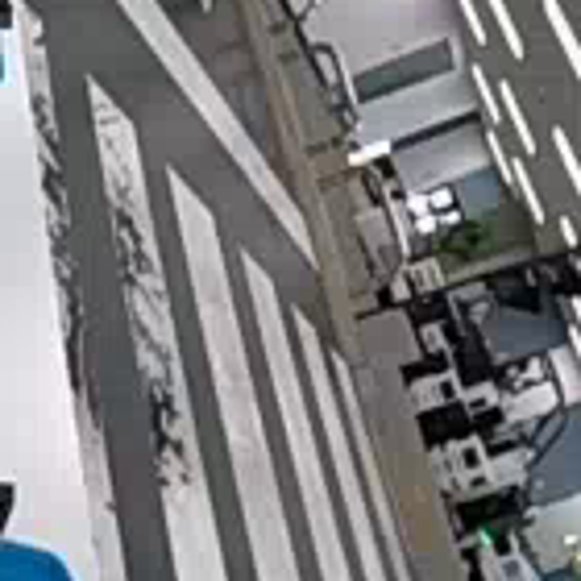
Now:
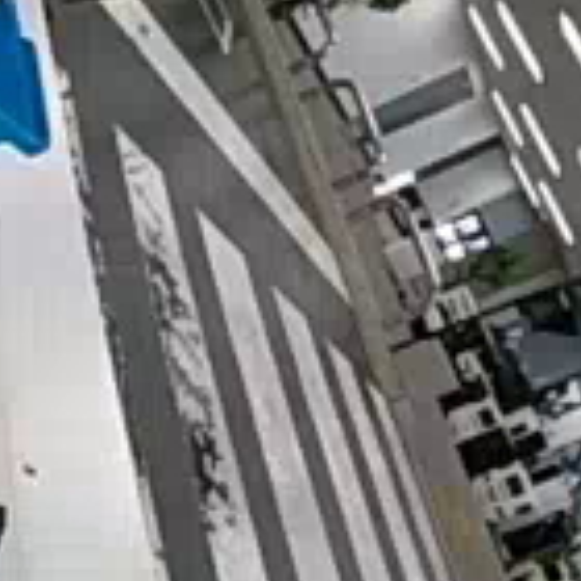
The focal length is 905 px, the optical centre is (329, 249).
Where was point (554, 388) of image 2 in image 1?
[515, 364]
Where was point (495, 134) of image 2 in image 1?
[473, 109]
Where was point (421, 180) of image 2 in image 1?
[396, 151]
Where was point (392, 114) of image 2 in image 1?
[371, 82]
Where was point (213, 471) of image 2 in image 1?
[170, 426]
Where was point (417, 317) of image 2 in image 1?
[383, 286]
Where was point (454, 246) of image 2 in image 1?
[425, 219]
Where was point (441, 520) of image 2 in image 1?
[396, 488]
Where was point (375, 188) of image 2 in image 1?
[349, 156]
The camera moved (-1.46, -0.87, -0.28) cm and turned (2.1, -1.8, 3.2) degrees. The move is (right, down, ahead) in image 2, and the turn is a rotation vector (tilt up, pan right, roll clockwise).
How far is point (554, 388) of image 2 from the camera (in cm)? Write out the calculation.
In image 1: (515, 364)
Lens distortion: small
Corrected for the turn = (515, 364) rotated by (-2.1, 1.8, -3.2) degrees = (553, 387)
Parallax in x = 553 - 554 = -1 px, too small to triangulate
Depth ≈ 1006.7 cm
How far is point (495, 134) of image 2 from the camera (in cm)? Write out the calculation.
In image 1: (473, 109)
Lens distortion: small
Corrected for the turn = (473, 109) rotated by (-2.1, 1.8, -3.2) degrees = (494, 134)
Parallax in x = 494 - 495 = -1 px, too small to triangulate
Depth ≈ 839.2 cm
